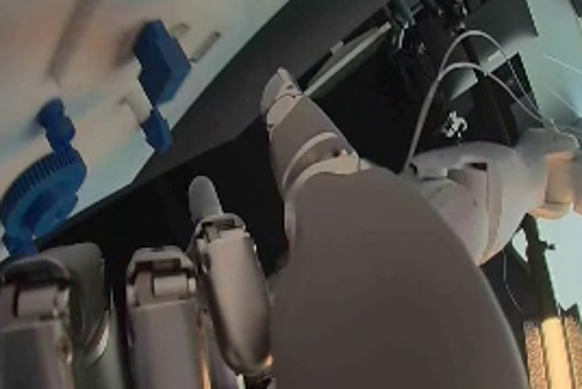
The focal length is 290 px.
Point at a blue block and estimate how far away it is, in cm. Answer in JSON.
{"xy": [161, 61], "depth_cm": 10.9}
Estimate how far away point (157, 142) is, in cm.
21.5
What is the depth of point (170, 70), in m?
0.108
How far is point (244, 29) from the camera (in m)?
0.203
